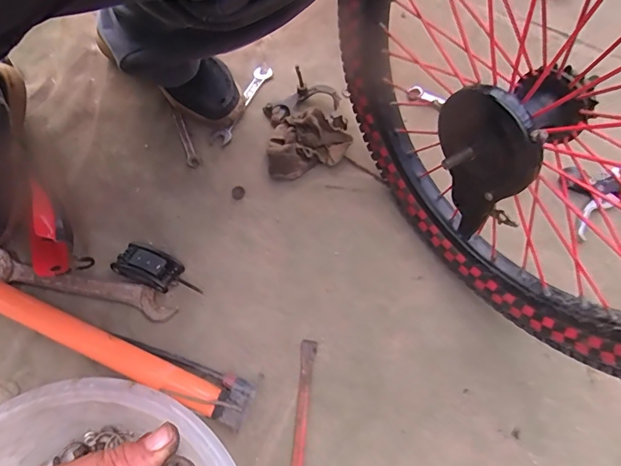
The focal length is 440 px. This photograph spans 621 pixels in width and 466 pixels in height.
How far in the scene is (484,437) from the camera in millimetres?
543

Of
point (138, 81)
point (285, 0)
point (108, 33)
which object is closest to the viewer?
point (285, 0)

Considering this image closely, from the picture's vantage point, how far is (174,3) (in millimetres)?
424

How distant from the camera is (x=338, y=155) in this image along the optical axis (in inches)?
25.42

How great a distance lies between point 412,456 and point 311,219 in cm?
31.0

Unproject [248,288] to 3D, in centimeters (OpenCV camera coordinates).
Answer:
(-8.4, 7.3, 57.6)

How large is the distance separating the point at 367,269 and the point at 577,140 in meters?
0.28

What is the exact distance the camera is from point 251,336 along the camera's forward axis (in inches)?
22.09

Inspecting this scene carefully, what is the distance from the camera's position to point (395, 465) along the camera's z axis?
0.53 meters

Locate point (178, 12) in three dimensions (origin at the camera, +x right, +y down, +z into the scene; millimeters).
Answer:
(-134, -224, 426)

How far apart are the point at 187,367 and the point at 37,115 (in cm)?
45.3

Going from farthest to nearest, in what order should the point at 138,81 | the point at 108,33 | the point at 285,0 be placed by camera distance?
1. the point at 138,81
2. the point at 108,33
3. the point at 285,0

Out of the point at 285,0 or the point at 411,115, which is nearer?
the point at 285,0

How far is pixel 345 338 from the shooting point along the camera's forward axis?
564 mm

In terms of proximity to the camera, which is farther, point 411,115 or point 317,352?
point 411,115

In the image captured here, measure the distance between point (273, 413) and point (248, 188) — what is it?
0.30 meters

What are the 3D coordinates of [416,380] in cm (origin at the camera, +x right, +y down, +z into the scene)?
(12.5, 17.7, 55.4)

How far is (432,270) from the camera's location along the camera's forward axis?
0.61 meters

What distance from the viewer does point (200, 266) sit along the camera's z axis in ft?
1.90

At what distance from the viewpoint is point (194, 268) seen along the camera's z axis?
22.80 inches

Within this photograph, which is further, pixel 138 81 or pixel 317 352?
pixel 138 81

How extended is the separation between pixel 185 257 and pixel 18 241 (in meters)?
0.23

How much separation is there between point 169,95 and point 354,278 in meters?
0.39
